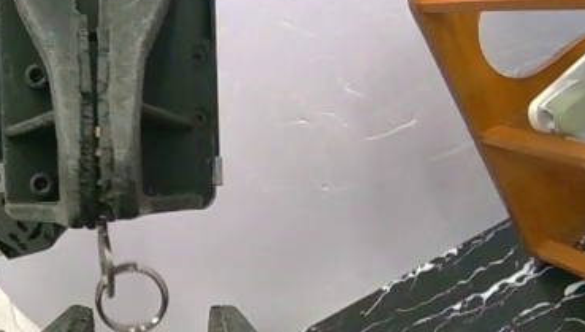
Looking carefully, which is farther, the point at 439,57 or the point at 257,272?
the point at 257,272

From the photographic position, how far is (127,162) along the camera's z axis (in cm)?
12.7

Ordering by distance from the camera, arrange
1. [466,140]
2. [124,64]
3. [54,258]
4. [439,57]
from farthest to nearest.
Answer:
1. [466,140]
2. [54,258]
3. [439,57]
4. [124,64]

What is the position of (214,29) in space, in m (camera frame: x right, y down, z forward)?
(-0.024, -0.041, 0.214)

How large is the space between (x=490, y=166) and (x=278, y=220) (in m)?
0.251

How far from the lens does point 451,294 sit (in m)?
0.738

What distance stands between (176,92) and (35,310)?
0.672 m

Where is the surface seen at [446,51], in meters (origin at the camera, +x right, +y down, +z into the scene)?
(0.125, -0.093, 0.614)

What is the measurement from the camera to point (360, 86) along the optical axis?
772 millimetres

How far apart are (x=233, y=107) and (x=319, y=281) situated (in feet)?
0.794

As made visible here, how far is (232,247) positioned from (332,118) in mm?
187

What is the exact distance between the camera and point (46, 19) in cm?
15.6

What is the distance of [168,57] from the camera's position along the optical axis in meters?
0.200

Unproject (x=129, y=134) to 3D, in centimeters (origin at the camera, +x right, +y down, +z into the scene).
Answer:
(-3.2, -0.6, 13.1)

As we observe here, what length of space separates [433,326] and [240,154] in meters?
0.272

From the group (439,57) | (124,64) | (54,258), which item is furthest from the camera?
(54,258)

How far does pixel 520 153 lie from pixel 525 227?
77 mm

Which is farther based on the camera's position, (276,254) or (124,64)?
(276,254)

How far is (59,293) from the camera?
779 mm

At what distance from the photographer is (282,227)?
0.811 meters

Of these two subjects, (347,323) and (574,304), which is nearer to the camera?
(574,304)

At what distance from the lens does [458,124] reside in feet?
2.649

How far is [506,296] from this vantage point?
0.697 m
